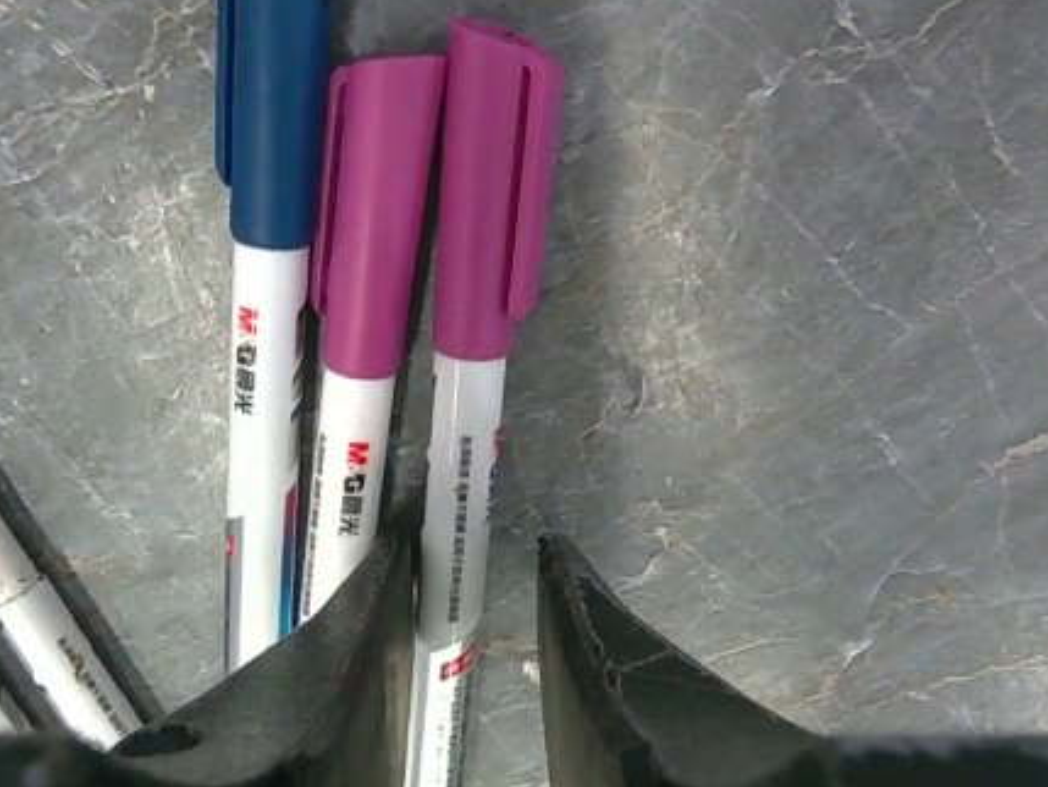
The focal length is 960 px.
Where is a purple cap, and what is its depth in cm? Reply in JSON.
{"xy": [384, 101], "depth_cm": 11.4}
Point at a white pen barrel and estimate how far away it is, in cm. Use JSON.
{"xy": [352, 406], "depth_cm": 13.1}
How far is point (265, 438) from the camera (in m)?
0.134
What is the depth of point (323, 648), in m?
0.097
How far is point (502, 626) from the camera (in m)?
0.157
